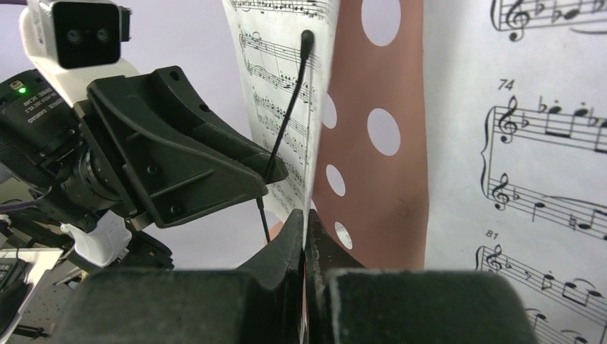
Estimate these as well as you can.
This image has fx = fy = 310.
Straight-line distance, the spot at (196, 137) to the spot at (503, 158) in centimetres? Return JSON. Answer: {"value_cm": 18.0}
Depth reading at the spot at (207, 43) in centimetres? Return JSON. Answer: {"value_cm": 55.5}
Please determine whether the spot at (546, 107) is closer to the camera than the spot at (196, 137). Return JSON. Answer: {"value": true}
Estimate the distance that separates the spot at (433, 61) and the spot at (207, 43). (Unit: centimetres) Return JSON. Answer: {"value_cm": 55.6}
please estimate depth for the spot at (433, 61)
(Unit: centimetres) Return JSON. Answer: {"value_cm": 8.5}
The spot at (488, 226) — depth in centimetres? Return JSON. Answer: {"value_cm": 8.7}
